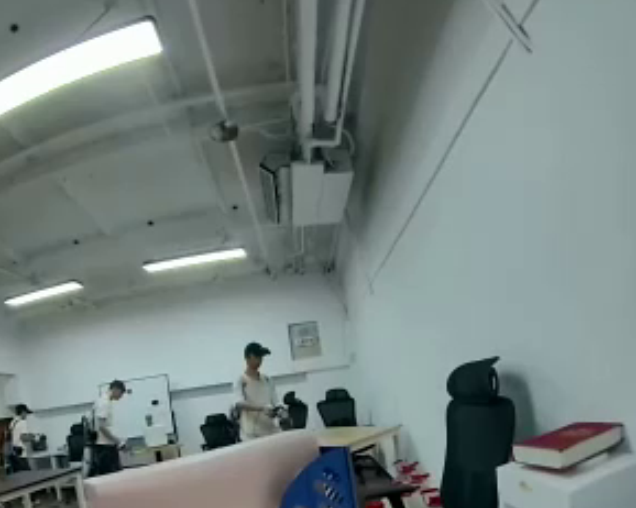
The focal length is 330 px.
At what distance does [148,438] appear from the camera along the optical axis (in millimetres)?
3381

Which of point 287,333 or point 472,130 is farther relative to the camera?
point 287,333

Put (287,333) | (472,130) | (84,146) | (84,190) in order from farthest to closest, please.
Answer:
(287,333)
(84,190)
(84,146)
(472,130)

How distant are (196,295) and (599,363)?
17.182 ft

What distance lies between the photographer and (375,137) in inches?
112.61

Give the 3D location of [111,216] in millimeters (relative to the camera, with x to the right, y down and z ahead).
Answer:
(-2468, -573, 3837)

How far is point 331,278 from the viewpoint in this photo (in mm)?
5464

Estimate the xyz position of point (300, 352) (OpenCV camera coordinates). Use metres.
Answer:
(-0.280, 1.507, 4.993)

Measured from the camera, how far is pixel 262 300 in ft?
17.218

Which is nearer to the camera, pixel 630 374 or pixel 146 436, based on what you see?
pixel 630 374

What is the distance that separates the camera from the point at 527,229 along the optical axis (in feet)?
3.633

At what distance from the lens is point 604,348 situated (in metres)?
0.737

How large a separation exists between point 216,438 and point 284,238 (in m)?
3.083

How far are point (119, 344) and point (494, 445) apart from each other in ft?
18.063

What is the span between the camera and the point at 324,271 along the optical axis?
549.7 centimetres

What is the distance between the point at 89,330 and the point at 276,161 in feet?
14.336

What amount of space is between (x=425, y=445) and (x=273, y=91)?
9.890ft

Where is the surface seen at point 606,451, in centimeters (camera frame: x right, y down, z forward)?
(77.0, 45.2, 59.3)

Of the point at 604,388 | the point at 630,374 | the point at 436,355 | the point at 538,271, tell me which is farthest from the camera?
the point at 436,355

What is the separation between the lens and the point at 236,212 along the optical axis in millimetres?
4284

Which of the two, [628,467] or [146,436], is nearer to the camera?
[628,467]

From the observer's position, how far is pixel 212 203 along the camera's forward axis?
159.61 inches

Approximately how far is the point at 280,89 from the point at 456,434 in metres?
2.739
